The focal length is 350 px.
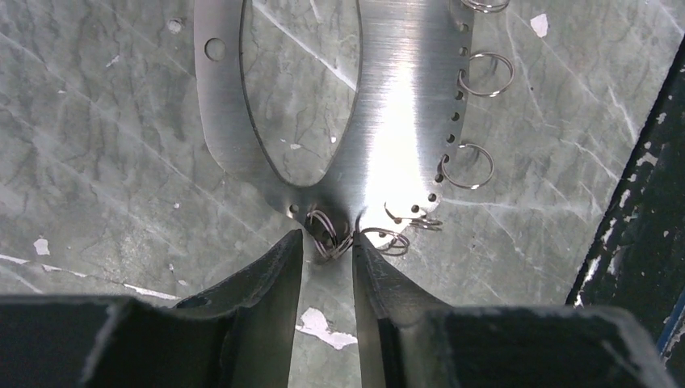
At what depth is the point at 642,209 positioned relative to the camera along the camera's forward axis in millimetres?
181

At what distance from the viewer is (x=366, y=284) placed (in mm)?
90

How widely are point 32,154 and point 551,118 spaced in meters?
0.233

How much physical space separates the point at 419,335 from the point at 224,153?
0.431ft

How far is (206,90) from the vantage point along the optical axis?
0.147 metres

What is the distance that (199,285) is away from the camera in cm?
16.2

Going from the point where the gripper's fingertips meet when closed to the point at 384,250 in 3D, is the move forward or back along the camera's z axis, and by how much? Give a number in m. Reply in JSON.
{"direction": "forward", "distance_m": 0.020}

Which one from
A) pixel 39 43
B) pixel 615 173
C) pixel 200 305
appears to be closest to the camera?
pixel 200 305

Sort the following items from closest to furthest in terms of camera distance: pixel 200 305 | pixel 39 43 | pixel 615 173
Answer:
pixel 200 305
pixel 39 43
pixel 615 173

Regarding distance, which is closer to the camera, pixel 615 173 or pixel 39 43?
pixel 39 43

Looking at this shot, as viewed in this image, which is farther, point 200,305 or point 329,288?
point 329,288

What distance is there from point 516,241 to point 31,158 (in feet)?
0.737

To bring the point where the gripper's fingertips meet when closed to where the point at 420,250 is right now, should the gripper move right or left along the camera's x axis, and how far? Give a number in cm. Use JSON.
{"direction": "right", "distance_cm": 4.5}

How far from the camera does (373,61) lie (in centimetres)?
15.3

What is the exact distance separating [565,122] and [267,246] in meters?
0.156

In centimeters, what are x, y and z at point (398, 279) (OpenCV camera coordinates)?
(1.5, 2.2, 9.3)

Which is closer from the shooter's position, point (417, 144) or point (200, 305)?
point (200, 305)

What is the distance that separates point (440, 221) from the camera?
17.0 cm

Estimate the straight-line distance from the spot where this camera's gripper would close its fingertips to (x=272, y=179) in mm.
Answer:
36

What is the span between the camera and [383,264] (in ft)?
0.339

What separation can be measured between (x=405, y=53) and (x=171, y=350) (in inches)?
5.78

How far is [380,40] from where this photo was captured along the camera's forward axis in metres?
0.152

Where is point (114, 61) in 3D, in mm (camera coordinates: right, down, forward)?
(-93, -55, 141)

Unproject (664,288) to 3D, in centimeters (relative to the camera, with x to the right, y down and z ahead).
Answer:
(17.8, 5.1, 19.0)

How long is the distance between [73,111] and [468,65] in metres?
0.171

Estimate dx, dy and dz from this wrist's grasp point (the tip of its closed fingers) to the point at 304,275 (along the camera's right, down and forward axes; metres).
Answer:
(-0.012, 0.020, 0.018)

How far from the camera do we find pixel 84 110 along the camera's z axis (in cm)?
14.3
